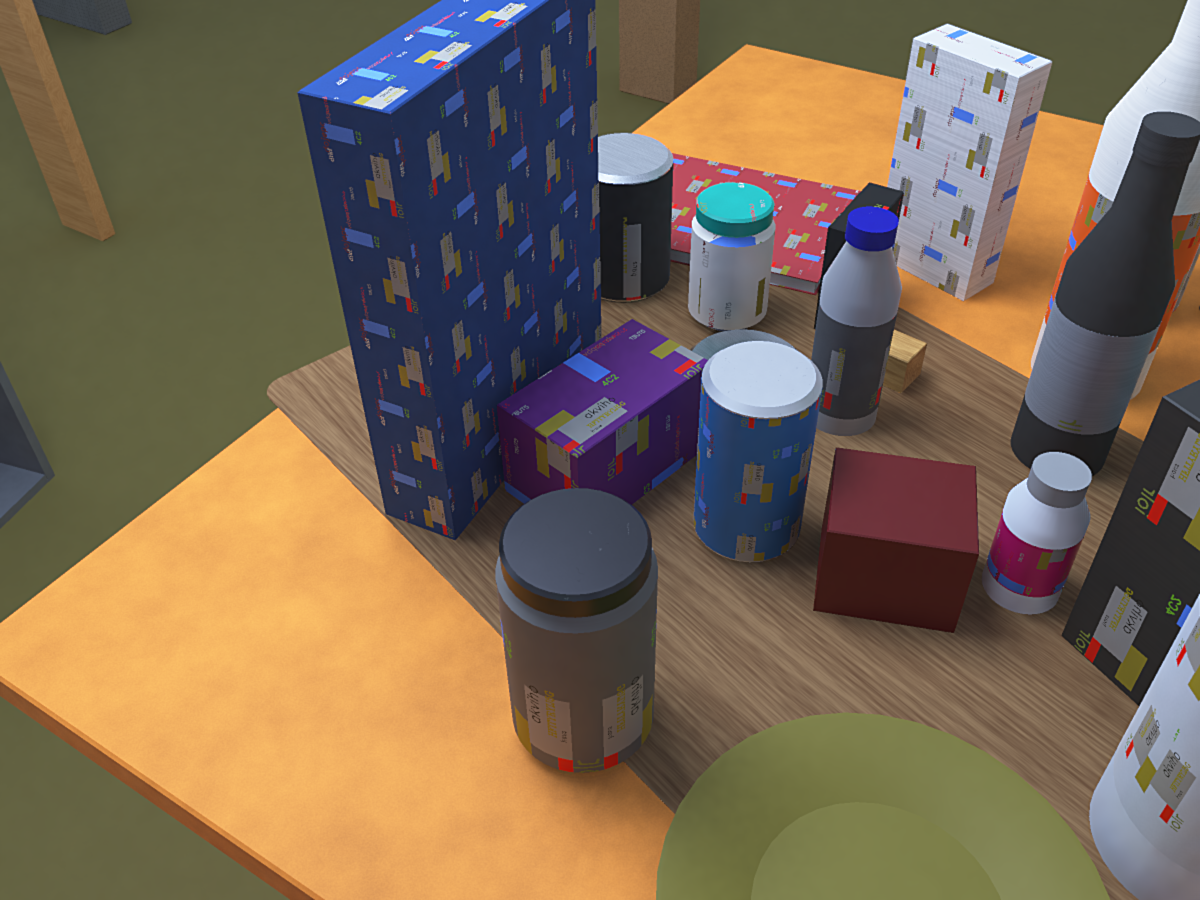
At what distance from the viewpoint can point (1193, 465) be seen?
19.85 inches

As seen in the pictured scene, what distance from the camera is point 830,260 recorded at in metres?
0.796

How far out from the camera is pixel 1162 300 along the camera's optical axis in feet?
2.056

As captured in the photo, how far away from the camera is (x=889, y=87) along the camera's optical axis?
45.16 inches

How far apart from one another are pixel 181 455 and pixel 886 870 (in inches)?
54.92

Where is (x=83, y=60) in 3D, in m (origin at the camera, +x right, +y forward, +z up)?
(-1.277, 2.748, 0.963)

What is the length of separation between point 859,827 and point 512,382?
32.7 centimetres

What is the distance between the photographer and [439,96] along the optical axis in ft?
1.728

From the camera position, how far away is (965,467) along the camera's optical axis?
629 millimetres

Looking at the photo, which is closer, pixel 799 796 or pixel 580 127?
pixel 799 796

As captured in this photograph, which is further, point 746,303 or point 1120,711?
point 746,303

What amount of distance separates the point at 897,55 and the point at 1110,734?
243.0 centimetres

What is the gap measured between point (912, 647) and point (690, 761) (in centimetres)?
14.6

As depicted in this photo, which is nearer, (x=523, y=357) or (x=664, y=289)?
(x=523, y=357)

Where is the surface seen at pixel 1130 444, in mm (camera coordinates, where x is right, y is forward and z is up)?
(354, 741, 4)

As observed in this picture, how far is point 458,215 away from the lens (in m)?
0.574

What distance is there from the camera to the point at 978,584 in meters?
0.653
